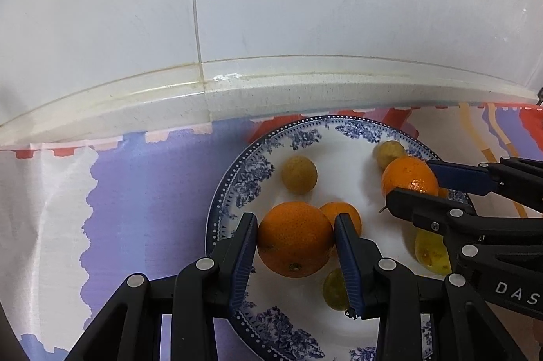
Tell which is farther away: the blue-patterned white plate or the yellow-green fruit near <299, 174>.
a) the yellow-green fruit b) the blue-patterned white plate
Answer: a) the yellow-green fruit
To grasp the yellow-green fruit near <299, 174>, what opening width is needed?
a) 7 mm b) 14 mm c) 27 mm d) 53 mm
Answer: c) 27 mm
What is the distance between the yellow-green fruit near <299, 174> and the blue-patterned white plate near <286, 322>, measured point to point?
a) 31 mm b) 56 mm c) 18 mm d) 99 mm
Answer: d) 99 mm
